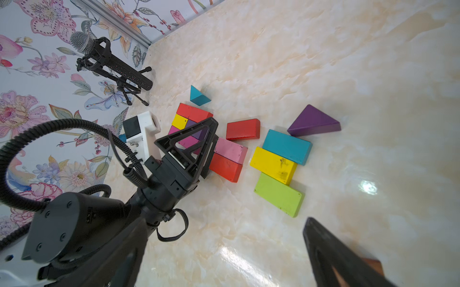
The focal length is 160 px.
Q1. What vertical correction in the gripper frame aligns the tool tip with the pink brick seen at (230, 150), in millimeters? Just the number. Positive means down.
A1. 55

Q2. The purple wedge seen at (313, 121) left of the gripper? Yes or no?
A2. no

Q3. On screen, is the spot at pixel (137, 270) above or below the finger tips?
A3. below

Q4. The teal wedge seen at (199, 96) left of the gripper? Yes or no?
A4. yes

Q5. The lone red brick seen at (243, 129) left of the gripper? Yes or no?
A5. no

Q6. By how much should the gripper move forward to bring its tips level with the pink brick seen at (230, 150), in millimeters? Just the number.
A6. 178

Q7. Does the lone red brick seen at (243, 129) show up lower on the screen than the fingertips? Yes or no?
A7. no

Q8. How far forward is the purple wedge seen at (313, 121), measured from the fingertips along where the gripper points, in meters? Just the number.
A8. 0.122

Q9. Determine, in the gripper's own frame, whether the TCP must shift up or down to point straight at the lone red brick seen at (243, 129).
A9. down

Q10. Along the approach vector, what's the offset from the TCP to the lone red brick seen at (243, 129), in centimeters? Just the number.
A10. 19.0

